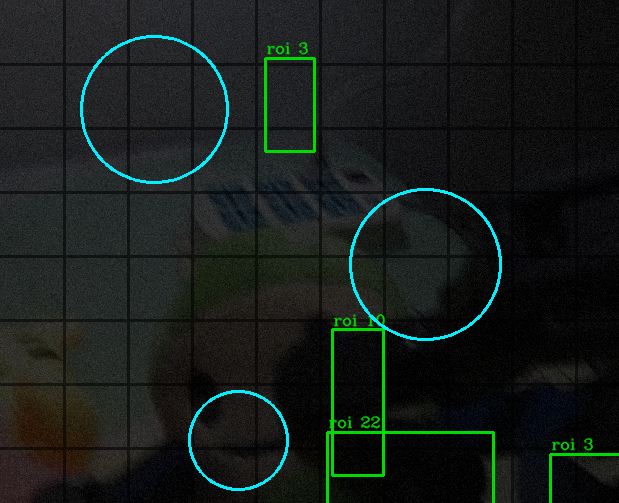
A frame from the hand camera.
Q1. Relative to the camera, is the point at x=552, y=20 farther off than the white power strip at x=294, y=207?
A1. Yep.

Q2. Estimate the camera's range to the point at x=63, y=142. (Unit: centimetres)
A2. 56.2 cm.

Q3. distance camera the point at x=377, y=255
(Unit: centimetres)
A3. 48.9 cm.

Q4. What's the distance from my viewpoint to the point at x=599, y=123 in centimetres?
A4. 86.7 cm.

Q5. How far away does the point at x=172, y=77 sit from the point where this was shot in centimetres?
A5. 57.9 cm.

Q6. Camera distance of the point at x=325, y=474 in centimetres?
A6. 12.0 cm.

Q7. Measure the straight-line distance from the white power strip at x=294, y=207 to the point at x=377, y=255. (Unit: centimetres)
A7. 7.8 cm.

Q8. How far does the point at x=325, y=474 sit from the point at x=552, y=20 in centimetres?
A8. 77.6 cm.

